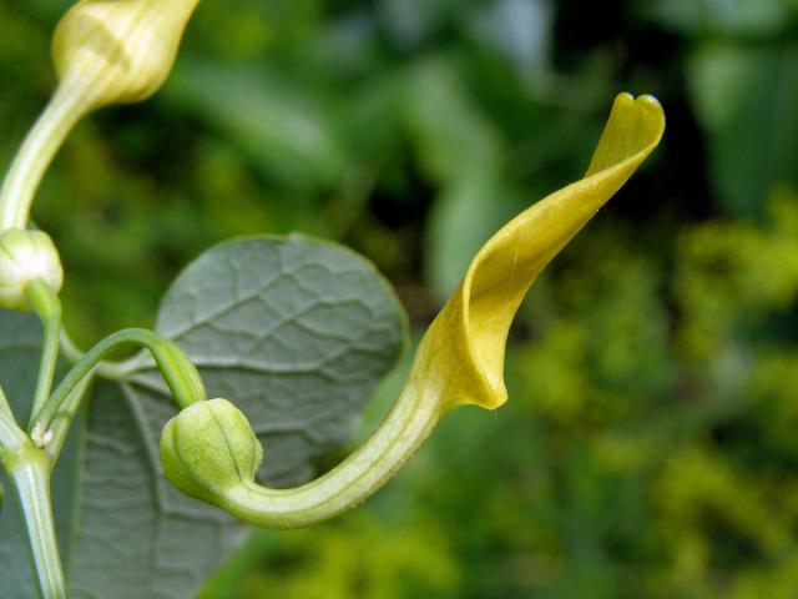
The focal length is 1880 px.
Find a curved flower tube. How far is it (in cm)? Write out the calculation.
Location: (438, 363)
Opposite edges: (225, 509), (662, 131)
Apparent size = sqrt((662 - 225)^2 + (509 - 131)^2) = 578 px
Real size: about 2.7 cm
Depth = focal length * real size / apparent size = 1880 * 2.7 / 578 = 8.8 cm
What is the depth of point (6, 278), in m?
0.099
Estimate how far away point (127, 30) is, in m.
0.111
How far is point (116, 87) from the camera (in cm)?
11.4
